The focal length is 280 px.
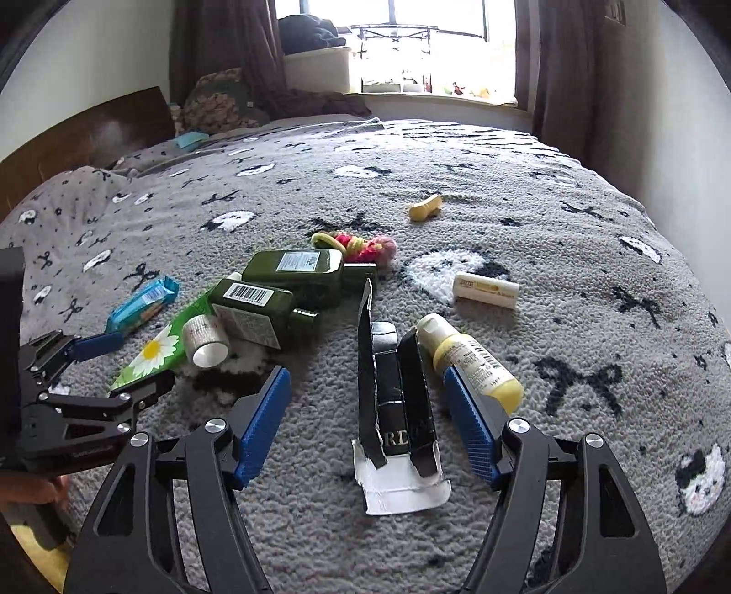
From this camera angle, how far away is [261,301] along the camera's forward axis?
17.4 cm

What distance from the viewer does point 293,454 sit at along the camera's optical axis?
0.14 meters

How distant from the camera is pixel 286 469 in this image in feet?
0.42

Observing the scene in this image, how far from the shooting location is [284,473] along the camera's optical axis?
12.7 centimetres

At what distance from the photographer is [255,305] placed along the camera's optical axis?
172 mm

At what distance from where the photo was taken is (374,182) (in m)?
0.41

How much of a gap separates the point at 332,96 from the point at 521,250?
147.2 cm

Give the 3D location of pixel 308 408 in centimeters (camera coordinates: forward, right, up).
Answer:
(15.9, -3.4, -6.5)

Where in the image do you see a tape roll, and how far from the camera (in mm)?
(206, 341), 161 mm

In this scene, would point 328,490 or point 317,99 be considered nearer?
point 328,490

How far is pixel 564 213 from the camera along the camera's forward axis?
13.08 inches

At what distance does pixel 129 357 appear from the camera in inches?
7.21

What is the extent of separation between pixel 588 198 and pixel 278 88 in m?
1.58

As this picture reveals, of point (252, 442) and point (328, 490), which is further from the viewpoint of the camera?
point (328, 490)

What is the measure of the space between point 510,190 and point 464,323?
1.043 ft

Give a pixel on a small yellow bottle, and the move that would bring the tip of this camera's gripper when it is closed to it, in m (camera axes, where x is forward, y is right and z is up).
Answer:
(475, 361), offset (0.011, 0.058, 0.004)

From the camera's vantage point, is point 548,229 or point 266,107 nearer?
point 548,229

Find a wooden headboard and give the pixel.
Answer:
(92, 133)

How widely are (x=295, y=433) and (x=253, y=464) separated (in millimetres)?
81

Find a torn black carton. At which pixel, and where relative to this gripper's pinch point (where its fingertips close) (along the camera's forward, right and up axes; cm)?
(393,393), offset (1.9, 1.5, -1.5)

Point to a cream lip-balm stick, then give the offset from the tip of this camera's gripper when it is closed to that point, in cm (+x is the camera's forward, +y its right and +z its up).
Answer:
[487, 290], offset (7.3, 9.3, 4.4)

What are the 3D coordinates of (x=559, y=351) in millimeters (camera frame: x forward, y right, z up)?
(168, 143, -37)
